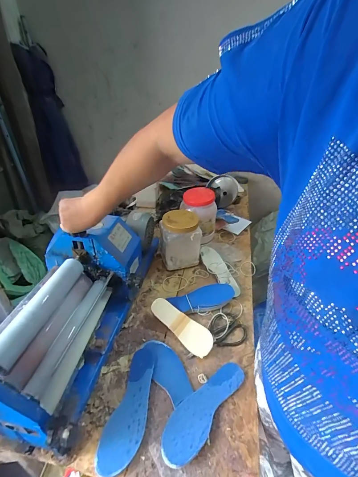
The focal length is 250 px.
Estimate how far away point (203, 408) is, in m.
0.517
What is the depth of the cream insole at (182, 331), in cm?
67.0
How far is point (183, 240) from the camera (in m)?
0.822
